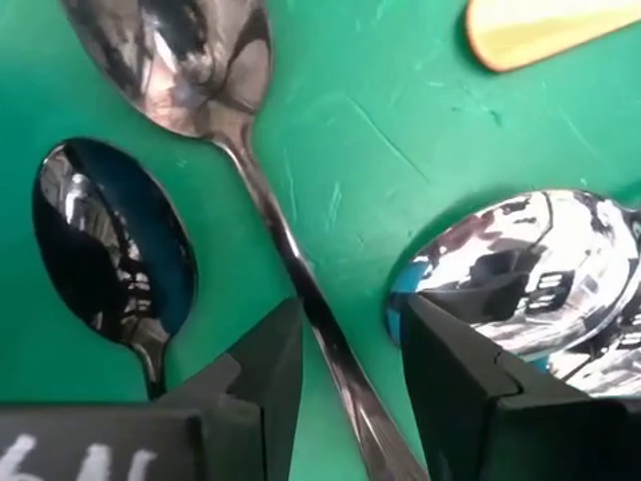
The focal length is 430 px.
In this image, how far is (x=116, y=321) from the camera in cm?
10.1

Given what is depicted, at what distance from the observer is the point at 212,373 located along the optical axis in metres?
0.066

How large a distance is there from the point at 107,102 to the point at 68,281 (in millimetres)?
45

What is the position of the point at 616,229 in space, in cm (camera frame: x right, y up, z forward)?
(7.3, 0.3, 10.9)

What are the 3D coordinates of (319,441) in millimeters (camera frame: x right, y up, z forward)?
(0, -54, 115)

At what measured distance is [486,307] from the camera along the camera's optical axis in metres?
0.109

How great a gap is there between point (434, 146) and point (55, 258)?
9.8cm

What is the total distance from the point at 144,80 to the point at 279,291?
0.060 metres

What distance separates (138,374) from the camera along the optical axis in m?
0.109

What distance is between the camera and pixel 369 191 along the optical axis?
0.113 metres

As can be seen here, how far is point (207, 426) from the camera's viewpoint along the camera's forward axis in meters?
0.036

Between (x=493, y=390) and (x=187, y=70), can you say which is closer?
(x=493, y=390)

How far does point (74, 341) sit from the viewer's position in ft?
0.349

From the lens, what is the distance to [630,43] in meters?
0.119

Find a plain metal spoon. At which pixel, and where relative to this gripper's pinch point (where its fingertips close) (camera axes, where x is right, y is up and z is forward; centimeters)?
(194, 67), offset (-3.6, 6.0, -0.9)
